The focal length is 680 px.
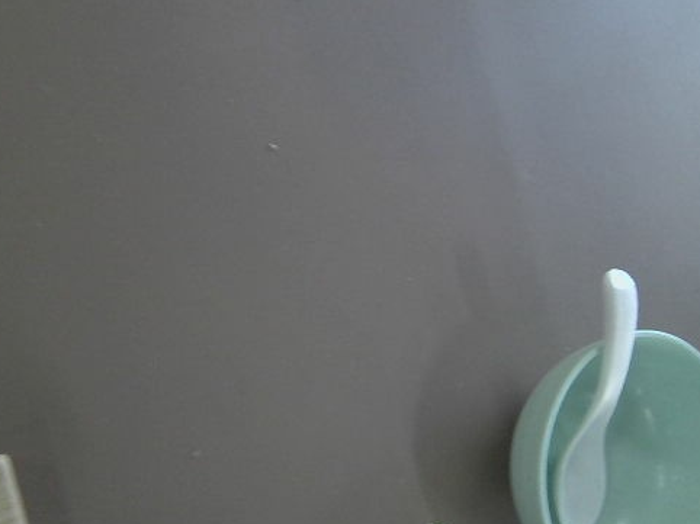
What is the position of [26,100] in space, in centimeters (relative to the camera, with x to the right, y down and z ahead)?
(-13.2, -6.6, 28.3)

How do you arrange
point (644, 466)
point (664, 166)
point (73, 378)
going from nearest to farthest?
point (73, 378), point (644, 466), point (664, 166)

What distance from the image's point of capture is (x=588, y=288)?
39.2 centimetres

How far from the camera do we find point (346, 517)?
12.31 inches

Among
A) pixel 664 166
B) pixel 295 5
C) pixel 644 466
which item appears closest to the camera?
pixel 295 5

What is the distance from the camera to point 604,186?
0.409 m

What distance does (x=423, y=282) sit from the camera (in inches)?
13.68

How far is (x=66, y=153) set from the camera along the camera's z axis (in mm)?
287

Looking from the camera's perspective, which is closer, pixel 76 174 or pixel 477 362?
pixel 76 174

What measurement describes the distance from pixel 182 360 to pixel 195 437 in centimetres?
3.3

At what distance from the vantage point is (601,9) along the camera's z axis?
0.430 m

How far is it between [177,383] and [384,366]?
9.9cm

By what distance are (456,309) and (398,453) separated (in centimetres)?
8.0

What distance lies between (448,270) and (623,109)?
173 mm

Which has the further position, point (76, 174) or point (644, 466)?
point (644, 466)

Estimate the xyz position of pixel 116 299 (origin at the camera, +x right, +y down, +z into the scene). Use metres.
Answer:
(-0.097, 0.016, 0.286)

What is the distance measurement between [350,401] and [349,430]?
0.014 metres

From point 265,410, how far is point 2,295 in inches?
4.61

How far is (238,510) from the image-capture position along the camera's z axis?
293 mm

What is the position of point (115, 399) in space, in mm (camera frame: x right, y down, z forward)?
(-96, 57, 280)

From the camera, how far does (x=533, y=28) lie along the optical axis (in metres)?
0.403

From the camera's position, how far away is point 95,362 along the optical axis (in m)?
0.279
